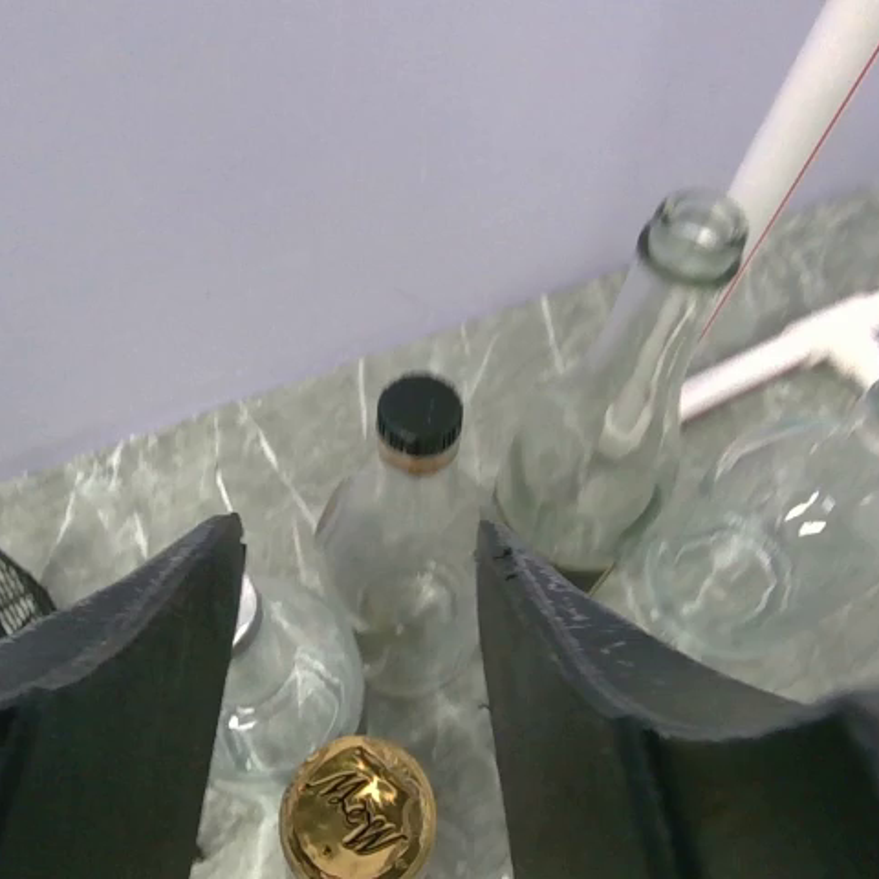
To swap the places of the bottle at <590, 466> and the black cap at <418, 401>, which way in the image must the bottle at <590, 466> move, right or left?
left
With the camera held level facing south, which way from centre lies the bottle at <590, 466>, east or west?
west
